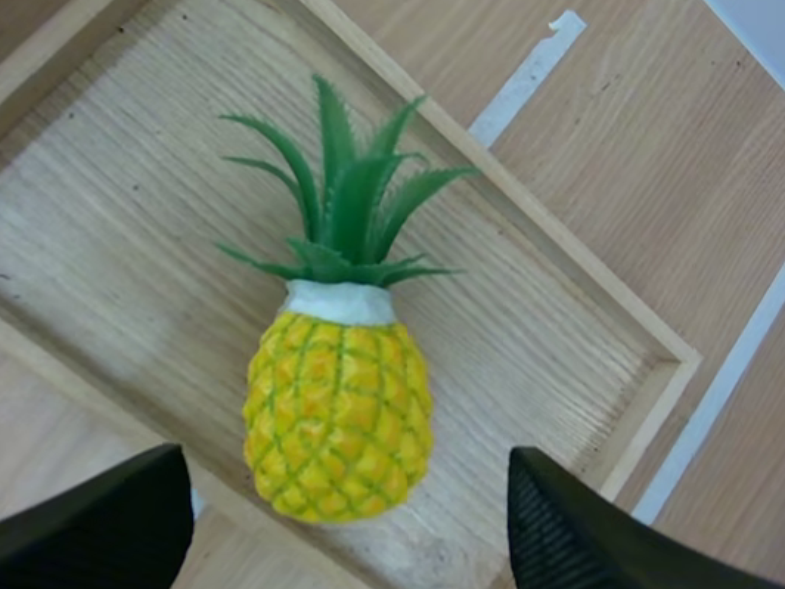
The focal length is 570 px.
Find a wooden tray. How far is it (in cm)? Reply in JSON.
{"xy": [80, 229], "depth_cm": 19.3}
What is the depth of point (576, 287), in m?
0.24
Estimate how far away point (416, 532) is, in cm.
22.1
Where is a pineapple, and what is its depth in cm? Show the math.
Pixel: (340, 406)
Edges: (341, 521), (350, 124)
Apparent size = sqrt((350 - 341)^2 + (521 - 124)^2) = 397 px
True size: about 11.5 cm
Distance from the camera = focal length * true size / apparent size = 570 * 11.5 / 397 = 16.5 cm
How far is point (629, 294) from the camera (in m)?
0.23
